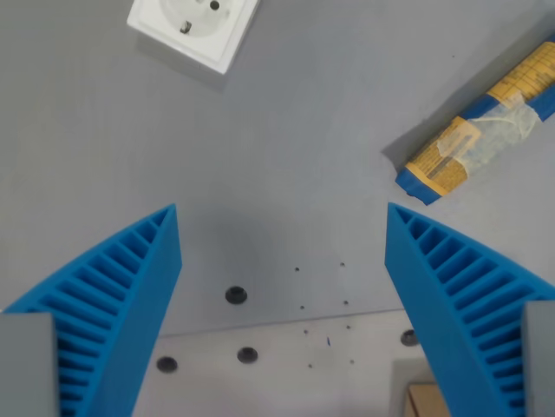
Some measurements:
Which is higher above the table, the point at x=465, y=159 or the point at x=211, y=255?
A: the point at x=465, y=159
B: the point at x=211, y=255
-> A
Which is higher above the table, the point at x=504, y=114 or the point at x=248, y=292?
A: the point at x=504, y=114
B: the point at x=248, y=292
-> A
